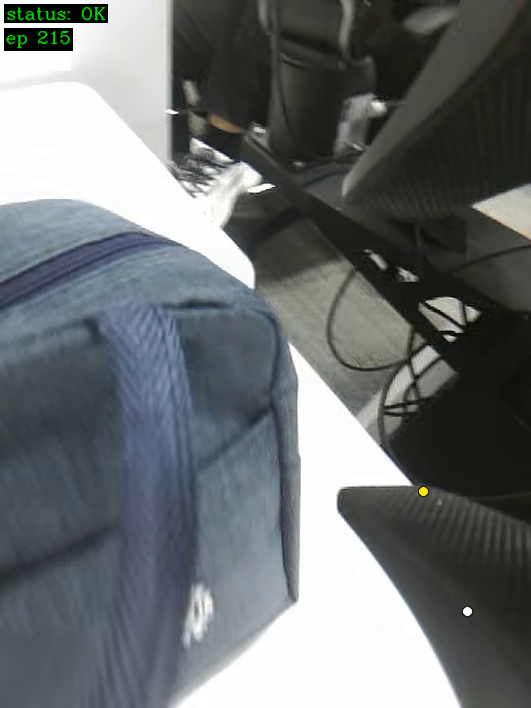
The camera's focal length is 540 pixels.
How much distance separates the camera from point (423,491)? 4.0 inches
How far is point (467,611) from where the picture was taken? 2.7 inches
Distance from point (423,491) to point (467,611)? 1.4 inches
